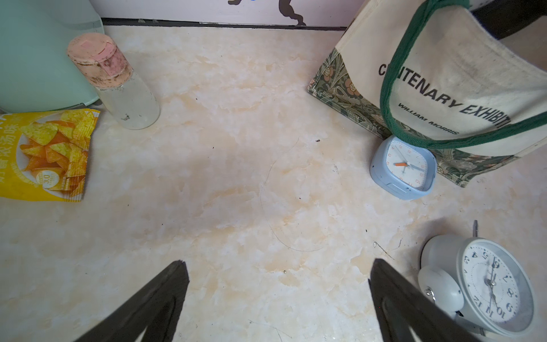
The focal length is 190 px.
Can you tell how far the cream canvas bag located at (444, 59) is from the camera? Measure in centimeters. About 18.8 centimeters.
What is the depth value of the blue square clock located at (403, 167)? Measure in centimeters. About 32.0 centimeters.
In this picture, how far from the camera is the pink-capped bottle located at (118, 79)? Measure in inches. About 9.2 inches.
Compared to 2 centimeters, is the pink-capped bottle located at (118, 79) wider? Yes.
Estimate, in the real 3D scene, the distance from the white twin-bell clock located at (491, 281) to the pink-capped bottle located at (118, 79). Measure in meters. About 0.531 meters.
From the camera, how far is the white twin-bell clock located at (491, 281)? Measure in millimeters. About 248 millimeters.
